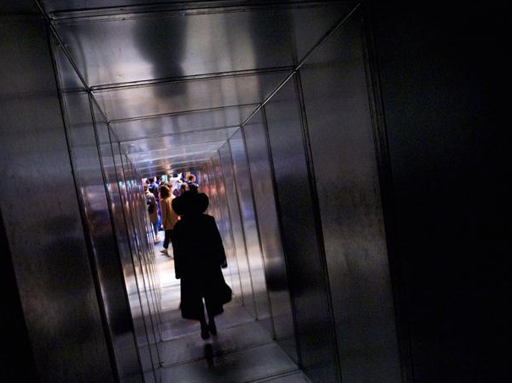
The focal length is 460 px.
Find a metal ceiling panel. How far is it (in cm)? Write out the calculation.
Pixel: (196, 40)
Opposite edges: (72, 53), (345, 10)
Size in the image = sqrt((345 - 72)^2 + (53 - 10)^2) = 276 px
Actual size: about 156.7 cm
Depth = focal length * actual size / size in the image = 460 * 156.7 / 276 = 261.2 cm
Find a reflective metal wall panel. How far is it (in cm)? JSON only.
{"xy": [113, 274], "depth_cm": 248.2}
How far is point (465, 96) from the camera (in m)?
1.790
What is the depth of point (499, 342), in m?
1.848
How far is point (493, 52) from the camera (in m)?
1.661
